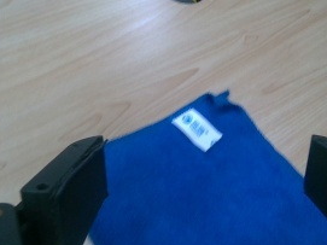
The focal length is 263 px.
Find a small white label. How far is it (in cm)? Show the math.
Location: (197, 128)
Endpoints: (181, 114), (213, 144)
Span in the image = √((213 − 181)² + (144 − 114)²) = 44 px
Physical span ≈ 3.4 cm
Distance = focal length × physical span / span in the image = 263 × 3.4 / 44 = 20.3 cm
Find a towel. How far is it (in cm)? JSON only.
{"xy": [205, 202], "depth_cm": 18.0}
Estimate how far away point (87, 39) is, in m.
0.24
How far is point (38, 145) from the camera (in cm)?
18.9
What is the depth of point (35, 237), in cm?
6.6
